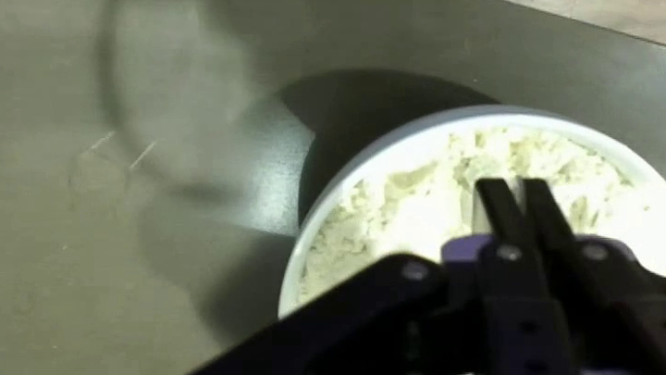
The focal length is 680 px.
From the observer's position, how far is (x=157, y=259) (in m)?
0.323

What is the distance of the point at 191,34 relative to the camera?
292mm

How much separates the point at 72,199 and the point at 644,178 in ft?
0.790

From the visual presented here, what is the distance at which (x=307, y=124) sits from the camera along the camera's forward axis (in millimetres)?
303

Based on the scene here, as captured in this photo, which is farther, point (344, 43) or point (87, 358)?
point (87, 358)

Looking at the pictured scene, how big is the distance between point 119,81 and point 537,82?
0.183m

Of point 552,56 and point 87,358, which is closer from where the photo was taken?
point 552,56

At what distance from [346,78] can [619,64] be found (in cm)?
12.4

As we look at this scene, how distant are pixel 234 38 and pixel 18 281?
15.0 centimetres

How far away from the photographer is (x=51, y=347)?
13.21 inches

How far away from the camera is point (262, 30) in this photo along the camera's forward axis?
0.955 feet

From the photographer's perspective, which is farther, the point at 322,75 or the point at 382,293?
the point at 322,75

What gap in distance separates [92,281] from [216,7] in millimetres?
138

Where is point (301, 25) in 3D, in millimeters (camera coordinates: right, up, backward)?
(-13, 70, -290)

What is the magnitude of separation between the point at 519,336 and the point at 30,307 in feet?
0.949

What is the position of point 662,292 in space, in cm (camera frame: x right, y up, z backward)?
(5.9, -1.9, -11.7)

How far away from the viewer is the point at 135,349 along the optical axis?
33.6 cm

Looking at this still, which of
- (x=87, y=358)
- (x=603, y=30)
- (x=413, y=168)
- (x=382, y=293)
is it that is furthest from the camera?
(x=87, y=358)

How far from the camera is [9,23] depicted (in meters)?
0.290

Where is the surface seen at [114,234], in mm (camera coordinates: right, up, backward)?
(-98, -21, -319)

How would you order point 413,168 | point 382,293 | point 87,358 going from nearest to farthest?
point 382,293
point 413,168
point 87,358

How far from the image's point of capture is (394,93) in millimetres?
299

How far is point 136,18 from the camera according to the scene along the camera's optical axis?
0.289 metres
